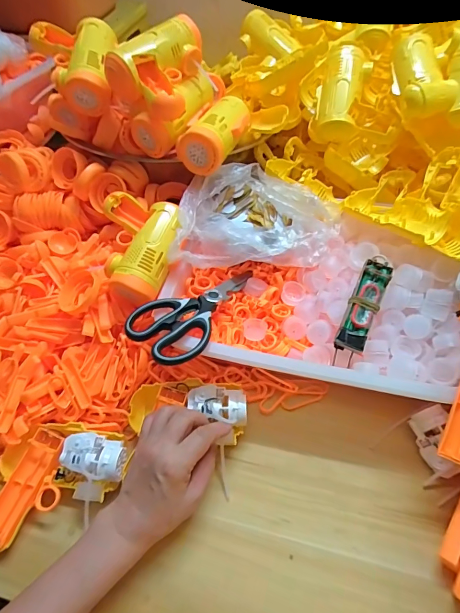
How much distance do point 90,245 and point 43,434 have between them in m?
0.26

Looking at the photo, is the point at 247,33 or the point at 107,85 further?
the point at 247,33

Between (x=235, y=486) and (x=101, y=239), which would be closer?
(x=235, y=486)

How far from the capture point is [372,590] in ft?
1.09

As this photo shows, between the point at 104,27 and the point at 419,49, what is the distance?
1.437ft

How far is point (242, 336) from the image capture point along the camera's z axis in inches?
17.52

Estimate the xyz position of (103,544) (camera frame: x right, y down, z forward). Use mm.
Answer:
(-111, 209, 316)

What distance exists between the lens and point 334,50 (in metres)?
0.54

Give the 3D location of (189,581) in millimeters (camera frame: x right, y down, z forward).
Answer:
(-39, 266, 347)

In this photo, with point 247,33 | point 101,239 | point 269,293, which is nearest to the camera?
point 269,293

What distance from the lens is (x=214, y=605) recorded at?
33.4cm

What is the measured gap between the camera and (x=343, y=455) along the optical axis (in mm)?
408

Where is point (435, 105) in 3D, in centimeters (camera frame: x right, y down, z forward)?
(25.4, -25.0, 44.5)

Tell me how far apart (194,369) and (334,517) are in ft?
0.72

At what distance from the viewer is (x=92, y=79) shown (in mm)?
467

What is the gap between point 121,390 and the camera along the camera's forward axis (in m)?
0.43

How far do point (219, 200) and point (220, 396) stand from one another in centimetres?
26.9

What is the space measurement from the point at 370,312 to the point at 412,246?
0.368 ft

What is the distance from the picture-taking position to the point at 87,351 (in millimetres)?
440

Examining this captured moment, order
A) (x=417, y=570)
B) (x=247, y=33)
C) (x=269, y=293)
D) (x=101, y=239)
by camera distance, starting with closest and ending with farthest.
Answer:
(x=417, y=570) → (x=269, y=293) → (x=101, y=239) → (x=247, y=33)

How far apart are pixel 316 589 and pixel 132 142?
0.57 m

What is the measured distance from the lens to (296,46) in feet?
1.99

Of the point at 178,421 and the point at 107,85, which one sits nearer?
the point at 178,421
